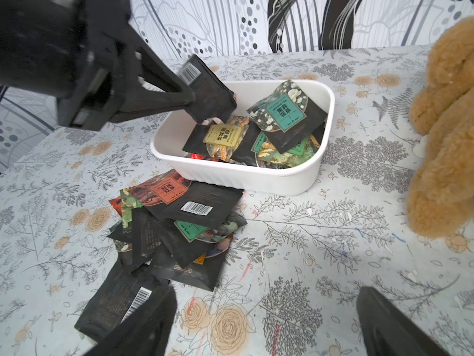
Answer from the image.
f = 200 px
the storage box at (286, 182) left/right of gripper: right
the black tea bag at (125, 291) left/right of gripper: left
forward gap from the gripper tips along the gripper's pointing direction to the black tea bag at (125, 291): 0.096 m
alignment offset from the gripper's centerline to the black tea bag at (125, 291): left: 0.167 m, down: 0.125 m
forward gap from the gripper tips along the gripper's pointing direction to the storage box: 0.145 m
